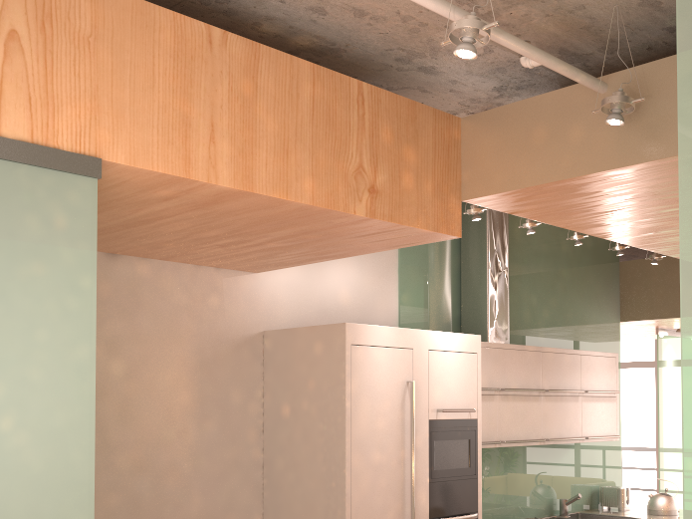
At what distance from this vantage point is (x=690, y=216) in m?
2.26

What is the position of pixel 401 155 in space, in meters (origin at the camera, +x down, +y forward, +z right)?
(-0.45, 3.96, 0.25)

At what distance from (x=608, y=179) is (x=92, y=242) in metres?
2.17

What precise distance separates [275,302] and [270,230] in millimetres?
1384

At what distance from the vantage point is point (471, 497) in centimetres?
534

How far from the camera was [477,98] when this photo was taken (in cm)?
462

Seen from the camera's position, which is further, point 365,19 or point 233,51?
point 365,19

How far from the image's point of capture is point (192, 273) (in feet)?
16.4

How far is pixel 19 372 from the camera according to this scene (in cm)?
267

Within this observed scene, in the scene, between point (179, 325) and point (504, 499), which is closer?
point (179, 325)

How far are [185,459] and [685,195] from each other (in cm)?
334

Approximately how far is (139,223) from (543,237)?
4330mm

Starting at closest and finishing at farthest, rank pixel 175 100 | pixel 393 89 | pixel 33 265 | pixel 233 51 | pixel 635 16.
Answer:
pixel 33 265 → pixel 175 100 → pixel 233 51 → pixel 635 16 → pixel 393 89

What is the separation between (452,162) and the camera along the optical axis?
420cm

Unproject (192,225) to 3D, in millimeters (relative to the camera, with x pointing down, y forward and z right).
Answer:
(-144, 3976, -674)

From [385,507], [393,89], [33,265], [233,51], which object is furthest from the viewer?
[385,507]

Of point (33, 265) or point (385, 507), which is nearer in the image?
point (33, 265)

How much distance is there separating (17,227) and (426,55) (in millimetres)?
2084

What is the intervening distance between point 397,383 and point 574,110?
1.91m

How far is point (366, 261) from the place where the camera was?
598 centimetres

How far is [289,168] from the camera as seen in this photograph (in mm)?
3503

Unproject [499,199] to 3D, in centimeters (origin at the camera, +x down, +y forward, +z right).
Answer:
(-28, 418, 72)

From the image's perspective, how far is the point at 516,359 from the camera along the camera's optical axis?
6354 millimetres
